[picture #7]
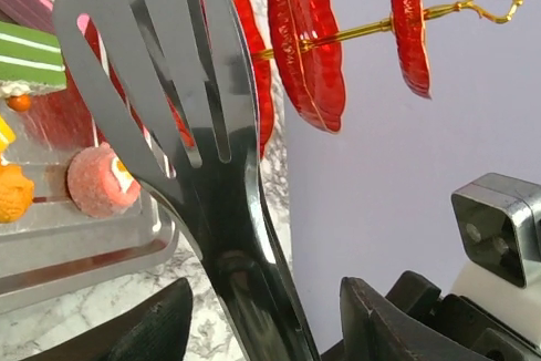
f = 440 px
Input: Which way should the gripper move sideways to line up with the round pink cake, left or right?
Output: left
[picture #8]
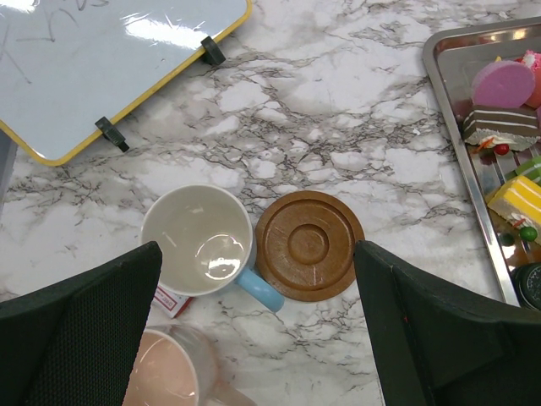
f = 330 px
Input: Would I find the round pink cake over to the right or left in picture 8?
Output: right
